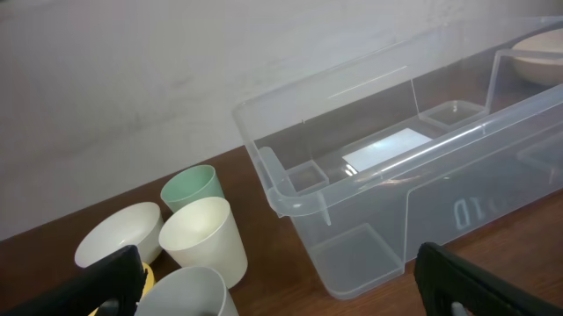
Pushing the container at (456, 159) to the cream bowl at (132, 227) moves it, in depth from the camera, farther
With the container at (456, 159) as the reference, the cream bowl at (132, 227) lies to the left in the picture.
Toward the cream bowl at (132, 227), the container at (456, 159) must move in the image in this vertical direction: down.
